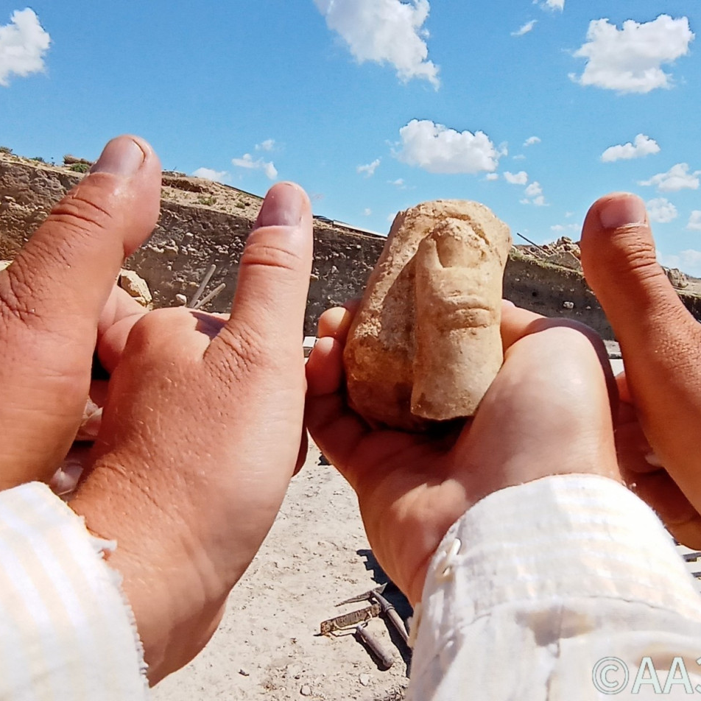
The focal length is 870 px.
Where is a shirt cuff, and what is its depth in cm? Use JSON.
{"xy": [557, 562], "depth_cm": 29.0}
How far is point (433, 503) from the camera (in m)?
0.364
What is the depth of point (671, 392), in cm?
39.4
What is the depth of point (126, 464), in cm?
32.4
